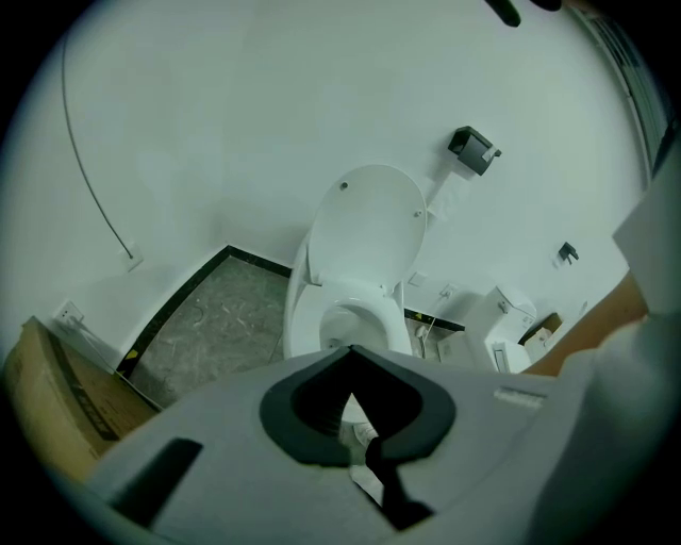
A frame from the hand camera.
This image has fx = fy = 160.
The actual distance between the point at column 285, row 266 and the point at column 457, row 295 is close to 114.3 centimetres.
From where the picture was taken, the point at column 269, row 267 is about 101.8 centimetres away.
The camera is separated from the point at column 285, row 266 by 100.0 centimetres.
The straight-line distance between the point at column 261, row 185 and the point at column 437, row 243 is 94.5 centimetres.
